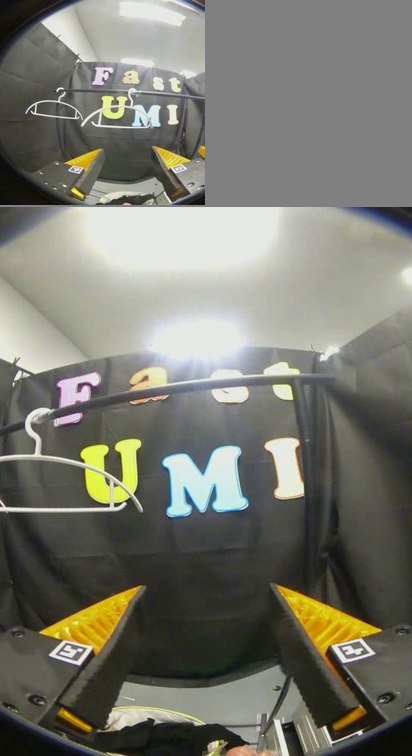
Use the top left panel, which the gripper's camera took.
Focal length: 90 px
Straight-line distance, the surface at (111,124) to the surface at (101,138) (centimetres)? Close to 25.2 centimetres.
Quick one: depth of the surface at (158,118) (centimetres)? That's 94.7 centimetres.
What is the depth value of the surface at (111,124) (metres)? Its depth is about 1.075 metres.
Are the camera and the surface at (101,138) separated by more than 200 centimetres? no
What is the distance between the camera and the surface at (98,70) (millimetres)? Looks like 1239 millimetres.
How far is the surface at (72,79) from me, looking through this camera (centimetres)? About 127.1 centimetres.
